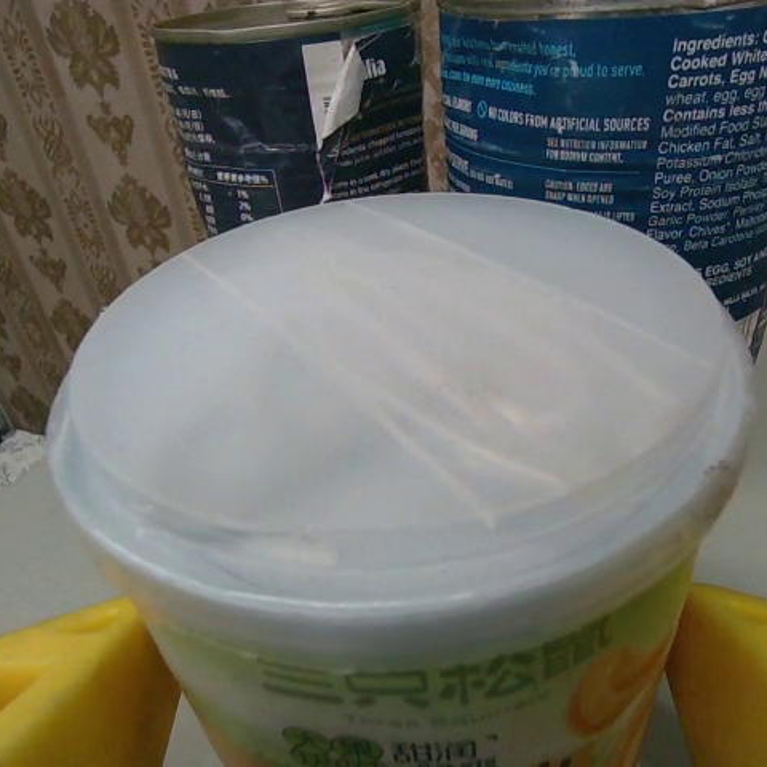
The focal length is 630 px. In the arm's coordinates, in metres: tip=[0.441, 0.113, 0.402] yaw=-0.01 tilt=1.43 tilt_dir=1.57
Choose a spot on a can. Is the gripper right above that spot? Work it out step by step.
Can: at (296, 96)
Where the gripper would land: (424, 620)
Gap right in the picture ~ -0.025 m
Gap up in the picture ~ 0.104 m
Picture right, in the arm's axes = (cos(yaw), sin(yaw)) = (cos(-0.01), sin(-0.01)) = (1.000, -0.010)
Picture up, in the arm's axes = (-sin(yaw), cos(yaw)) = (0.010, 1.000)
Move = gap right * picture right + gap up * picture up = -0.025 * (1.000, -0.010) + 0.104 * (0.010, 1.000) = (-0.024, 0.104) m
Goal = tip + move = (0.441, 0.113) + (-0.024, 0.104) = (0.417, 0.217) m
Distance to move = sqrt((-0.024)**2 + 0.104**2) = 0.107 m
Lined up (within 0.02 m)? 0.107 >= 0.02, so no
